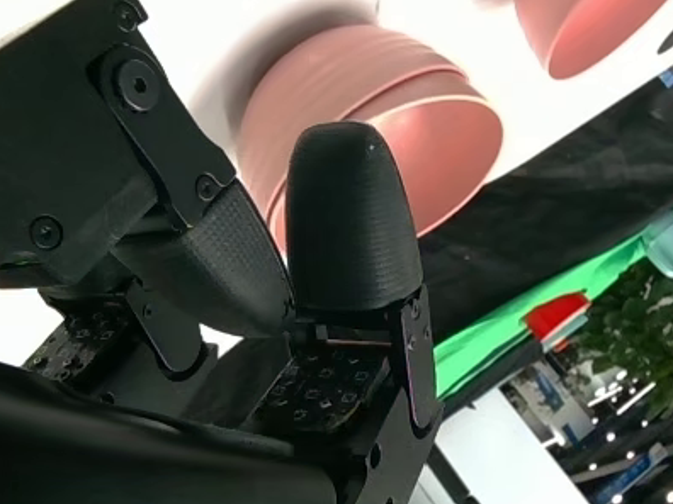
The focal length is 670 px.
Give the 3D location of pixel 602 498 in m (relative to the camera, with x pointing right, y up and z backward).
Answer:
(2.273, -2.105, -5.510)

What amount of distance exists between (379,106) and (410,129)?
0.349ft

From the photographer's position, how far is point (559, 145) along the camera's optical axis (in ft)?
3.277

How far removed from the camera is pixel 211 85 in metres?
0.292

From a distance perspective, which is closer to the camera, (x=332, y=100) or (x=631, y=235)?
(x=332, y=100)

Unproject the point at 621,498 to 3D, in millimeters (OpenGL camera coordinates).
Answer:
(2405, -2080, -5439)

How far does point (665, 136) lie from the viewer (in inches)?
40.78

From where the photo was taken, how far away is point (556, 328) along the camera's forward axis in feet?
3.217

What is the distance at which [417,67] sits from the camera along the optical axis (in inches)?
10.72

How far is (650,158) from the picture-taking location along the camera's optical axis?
40.15 inches

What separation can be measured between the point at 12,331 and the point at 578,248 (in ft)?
2.653

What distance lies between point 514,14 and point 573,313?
647 millimetres

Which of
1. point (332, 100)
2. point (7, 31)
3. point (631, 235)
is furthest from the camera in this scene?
point (631, 235)

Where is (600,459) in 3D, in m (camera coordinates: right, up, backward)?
(2.286, -1.793, -5.609)

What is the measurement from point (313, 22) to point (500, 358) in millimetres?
1057

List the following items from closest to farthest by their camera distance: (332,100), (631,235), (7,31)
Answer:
(7,31), (332,100), (631,235)

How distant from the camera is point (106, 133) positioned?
0.274 feet

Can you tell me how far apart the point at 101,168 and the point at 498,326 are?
0.921m

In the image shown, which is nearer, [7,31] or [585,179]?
[7,31]

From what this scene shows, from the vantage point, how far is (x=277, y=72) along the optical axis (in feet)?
0.978

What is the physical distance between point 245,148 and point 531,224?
0.725 meters

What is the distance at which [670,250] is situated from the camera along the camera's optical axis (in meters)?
1.026
